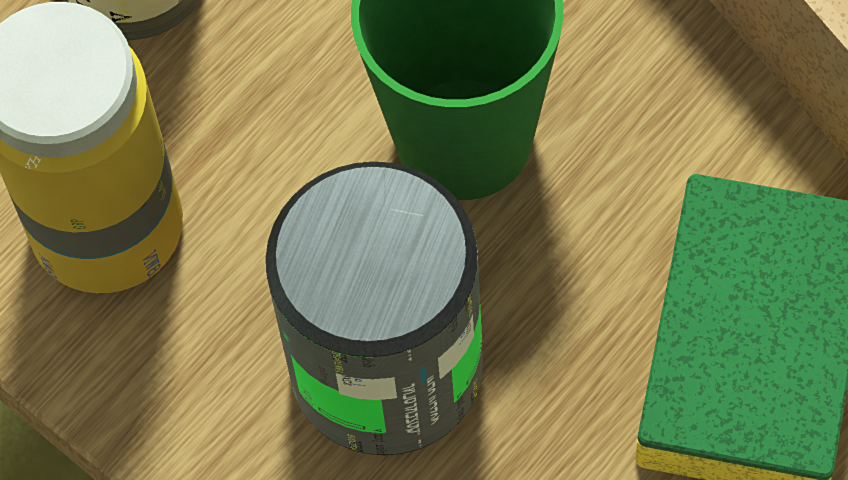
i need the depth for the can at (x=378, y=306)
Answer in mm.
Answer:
about 941 millimeters
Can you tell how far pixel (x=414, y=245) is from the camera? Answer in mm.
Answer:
about 950 millimeters
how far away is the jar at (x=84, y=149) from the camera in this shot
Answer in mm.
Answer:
about 954 millimeters
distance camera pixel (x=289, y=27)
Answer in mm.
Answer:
about 1111 millimeters
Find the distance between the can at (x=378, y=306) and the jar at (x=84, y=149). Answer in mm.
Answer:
about 117 millimeters
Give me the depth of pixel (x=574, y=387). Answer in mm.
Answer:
about 1044 millimeters
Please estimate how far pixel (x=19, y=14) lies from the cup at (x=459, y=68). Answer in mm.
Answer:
about 200 millimeters
